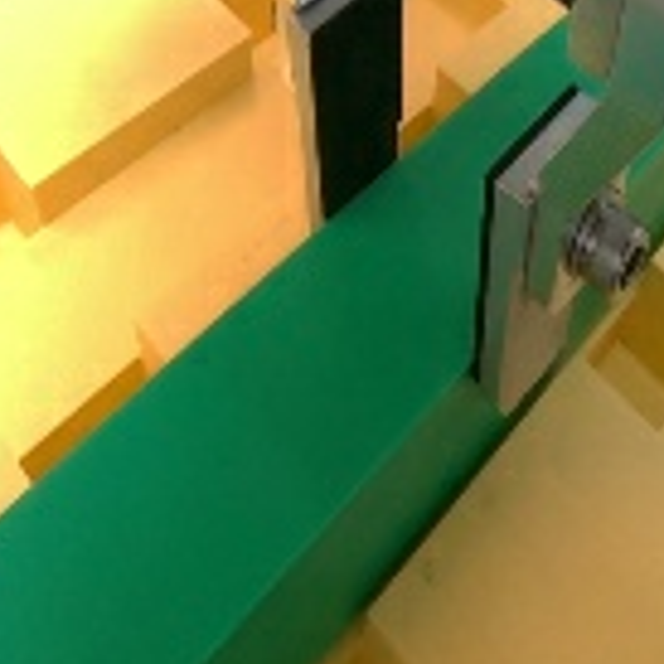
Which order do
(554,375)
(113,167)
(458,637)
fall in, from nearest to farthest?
(458,637) < (554,375) < (113,167)

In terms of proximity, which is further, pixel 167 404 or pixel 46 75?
pixel 46 75

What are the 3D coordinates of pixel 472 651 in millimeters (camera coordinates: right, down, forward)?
(26, 45, 137)

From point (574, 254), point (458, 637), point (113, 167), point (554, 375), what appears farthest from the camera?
point (113, 167)

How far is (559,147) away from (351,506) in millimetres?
51

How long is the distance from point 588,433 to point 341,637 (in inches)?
2.50

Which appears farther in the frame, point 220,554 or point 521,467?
point 521,467

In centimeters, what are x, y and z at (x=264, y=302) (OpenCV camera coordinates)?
(-1.2, -0.4, 13.9)

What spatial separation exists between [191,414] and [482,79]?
0.418ft

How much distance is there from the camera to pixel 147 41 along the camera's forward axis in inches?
8.49

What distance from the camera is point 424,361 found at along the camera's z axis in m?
0.131

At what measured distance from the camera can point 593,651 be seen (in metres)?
0.137

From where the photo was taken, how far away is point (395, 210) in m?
0.150

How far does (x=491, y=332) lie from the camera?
12.1cm

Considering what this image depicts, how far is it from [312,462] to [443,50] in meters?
0.144

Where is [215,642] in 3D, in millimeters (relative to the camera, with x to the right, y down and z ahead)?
(-16, 33, 106)

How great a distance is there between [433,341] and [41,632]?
72 mm

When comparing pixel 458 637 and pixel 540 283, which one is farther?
pixel 458 637

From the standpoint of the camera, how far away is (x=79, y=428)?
17.3 cm

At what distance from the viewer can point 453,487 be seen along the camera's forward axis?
0.501ft

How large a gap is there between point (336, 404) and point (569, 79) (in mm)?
85

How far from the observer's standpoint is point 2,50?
21.1 cm

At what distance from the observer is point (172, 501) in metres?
0.118
